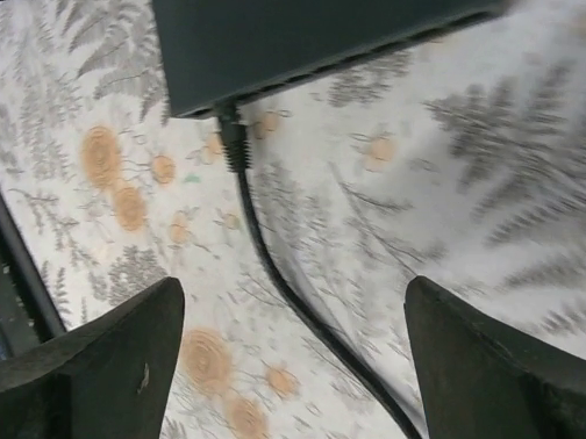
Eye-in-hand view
Query: What's the range from the camera to the spot at (527, 237)?
Result: 19.6cm
Query: Okay, the spot at (579, 282) versus the spot at (534, 388): which one's closer to the camera?
Result: the spot at (534, 388)
Query: what is distance of the spot at (261, 423) to the camera
Result: 27.8cm
Query: Tell me the distance from the viewpoint to the spot at (364, 429).
Result: 24.4cm
Query: Guess how far the spot at (511, 335) is from the lens.
Result: 9.7cm
